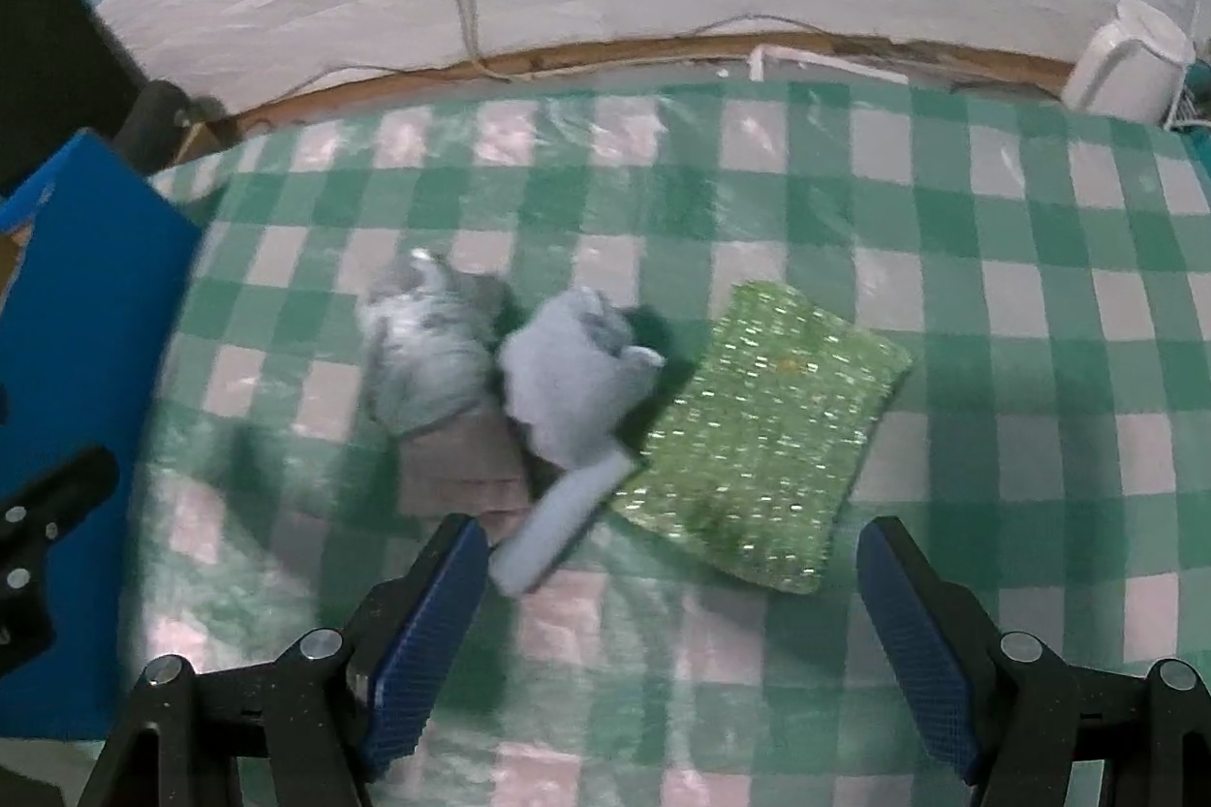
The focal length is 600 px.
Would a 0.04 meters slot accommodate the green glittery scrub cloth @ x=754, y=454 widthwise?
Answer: no
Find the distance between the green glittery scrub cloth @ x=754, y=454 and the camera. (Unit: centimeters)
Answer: 21.2
